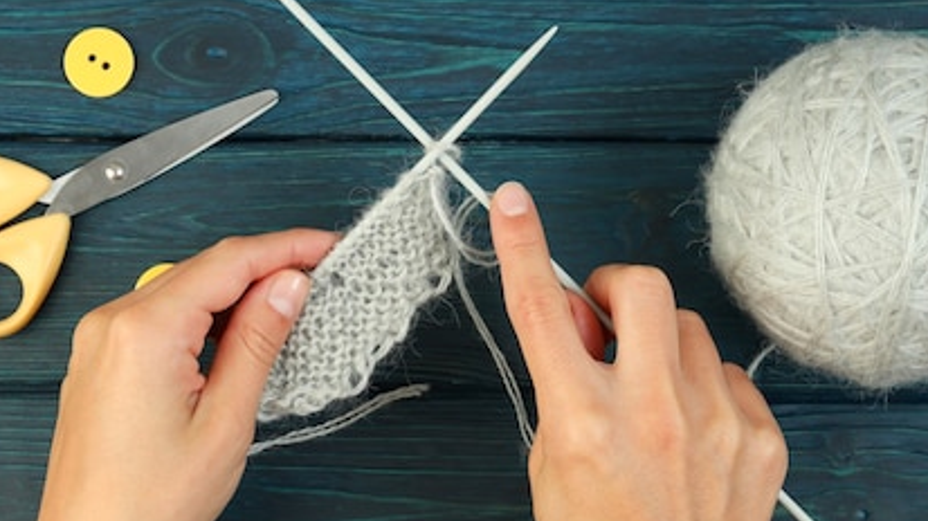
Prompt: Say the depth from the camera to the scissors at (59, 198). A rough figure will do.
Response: 0.63 m

